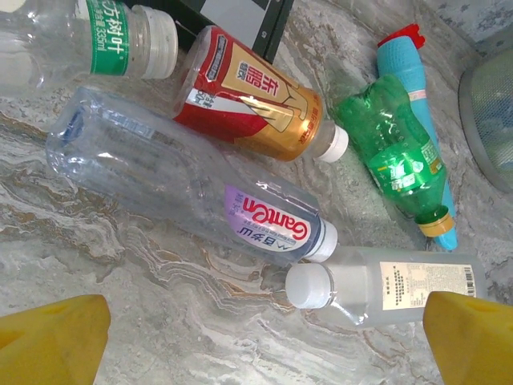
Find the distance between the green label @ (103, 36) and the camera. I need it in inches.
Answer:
Looks like 6.4in.
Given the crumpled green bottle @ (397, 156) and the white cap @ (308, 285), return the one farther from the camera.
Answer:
The crumpled green bottle is further.
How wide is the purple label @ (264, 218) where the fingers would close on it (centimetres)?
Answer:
I'd say 2.6cm.
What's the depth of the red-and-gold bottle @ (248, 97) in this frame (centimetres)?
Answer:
It's about 19.1cm away.
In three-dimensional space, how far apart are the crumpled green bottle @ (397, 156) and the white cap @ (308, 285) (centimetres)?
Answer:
Best guess: 14.7cm.
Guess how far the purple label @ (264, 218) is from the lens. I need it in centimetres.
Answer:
18.3cm from the camera.
